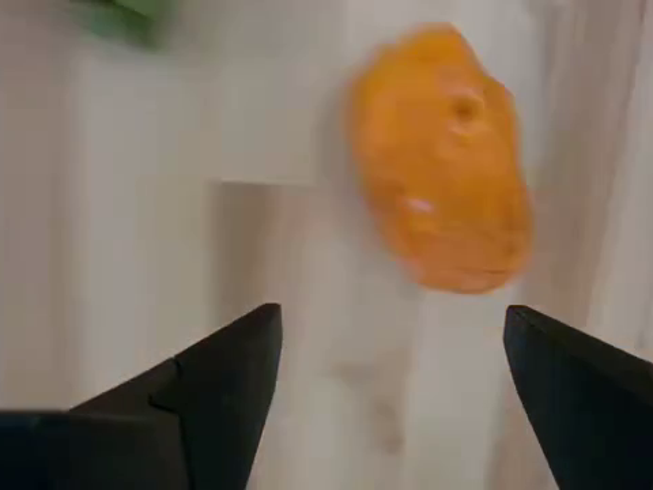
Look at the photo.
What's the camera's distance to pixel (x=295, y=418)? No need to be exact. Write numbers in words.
Twenty centimetres
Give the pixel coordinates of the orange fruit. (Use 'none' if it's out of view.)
(x=441, y=177)
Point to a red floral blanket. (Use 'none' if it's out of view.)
none
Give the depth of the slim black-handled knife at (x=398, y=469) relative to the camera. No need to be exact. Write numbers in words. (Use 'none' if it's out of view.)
none
